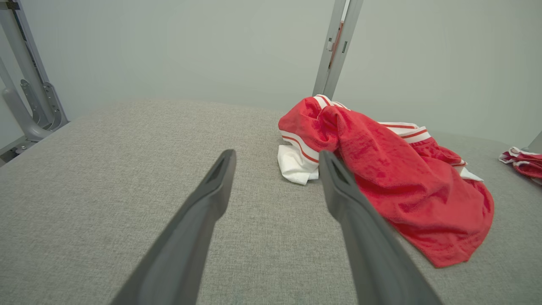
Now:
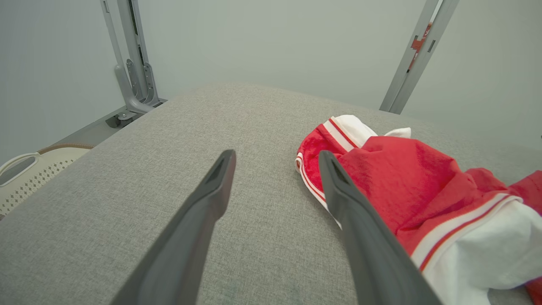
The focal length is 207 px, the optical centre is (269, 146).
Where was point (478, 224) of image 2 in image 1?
hidden
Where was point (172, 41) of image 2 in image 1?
[74, 55]
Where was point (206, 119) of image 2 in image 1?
[95, 150]
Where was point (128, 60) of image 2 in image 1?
[23, 81]
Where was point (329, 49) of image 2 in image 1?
[252, 55]
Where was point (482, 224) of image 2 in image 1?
hidden
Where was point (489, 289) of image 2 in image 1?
hidden
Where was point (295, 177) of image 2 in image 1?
hidden
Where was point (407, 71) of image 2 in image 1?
[327, 73]
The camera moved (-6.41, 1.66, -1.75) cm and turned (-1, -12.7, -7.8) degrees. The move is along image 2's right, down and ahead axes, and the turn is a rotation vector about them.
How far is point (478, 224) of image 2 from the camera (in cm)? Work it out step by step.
Same point in image 1: hidden, so can't triangulate
Estimated depth ~ 13.9 cm
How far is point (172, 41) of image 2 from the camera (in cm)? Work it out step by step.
Same point in image 1: (74, 55)
Lens distortion: too large to triangulate
Estimated depth ~ 79.9 cm
